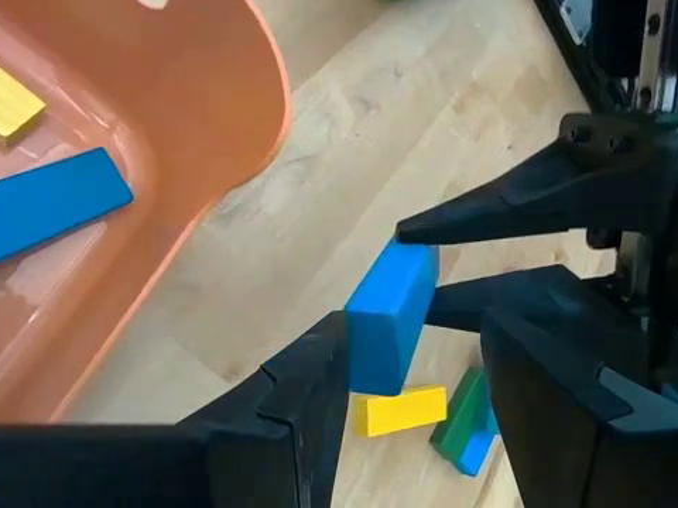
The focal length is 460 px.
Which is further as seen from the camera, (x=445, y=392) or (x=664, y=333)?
(x=445, y=392)

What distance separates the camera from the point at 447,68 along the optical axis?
409 millimetres

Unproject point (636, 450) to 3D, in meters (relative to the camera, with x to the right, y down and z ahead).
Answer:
(0.035, 0.023, 0.051)

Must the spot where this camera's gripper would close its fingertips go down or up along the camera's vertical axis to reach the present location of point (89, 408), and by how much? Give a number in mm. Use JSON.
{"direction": "down", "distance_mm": 54}

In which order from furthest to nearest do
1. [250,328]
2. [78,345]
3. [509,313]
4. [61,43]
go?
[250,328]
[61,43]
[78,345]
[509,313]

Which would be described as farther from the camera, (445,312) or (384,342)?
(445,312)

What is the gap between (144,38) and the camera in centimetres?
19.4

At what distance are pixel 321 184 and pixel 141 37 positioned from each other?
146 mm

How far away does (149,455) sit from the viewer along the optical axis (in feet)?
0.12

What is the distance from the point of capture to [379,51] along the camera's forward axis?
362 millimetres

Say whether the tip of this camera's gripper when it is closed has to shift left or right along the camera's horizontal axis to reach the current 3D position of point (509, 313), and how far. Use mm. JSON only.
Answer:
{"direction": "right", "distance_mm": 20}

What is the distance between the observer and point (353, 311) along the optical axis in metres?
0.11

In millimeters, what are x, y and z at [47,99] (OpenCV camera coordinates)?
(-139, -74, 228)

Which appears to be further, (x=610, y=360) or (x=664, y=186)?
(x=610, y=360)

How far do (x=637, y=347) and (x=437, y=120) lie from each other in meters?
0.29

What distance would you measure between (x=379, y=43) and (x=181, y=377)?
0.28 meters

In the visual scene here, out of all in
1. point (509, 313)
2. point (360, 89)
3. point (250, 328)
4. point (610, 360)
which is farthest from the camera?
point (360, 89)

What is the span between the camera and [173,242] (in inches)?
7.28

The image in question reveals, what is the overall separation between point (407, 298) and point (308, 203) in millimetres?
197

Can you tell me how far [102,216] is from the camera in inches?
9.23

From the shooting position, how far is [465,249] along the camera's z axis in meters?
0.39

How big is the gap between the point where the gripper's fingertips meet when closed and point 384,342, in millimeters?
8

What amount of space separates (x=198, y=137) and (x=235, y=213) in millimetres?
77

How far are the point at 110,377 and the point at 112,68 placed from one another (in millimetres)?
147

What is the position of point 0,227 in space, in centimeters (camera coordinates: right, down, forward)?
(-13.4, -1.0, 19.0)

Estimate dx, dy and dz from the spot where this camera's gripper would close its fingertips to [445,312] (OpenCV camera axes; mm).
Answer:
(18, 0, 44)

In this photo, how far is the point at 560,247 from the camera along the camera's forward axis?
48.4 cm
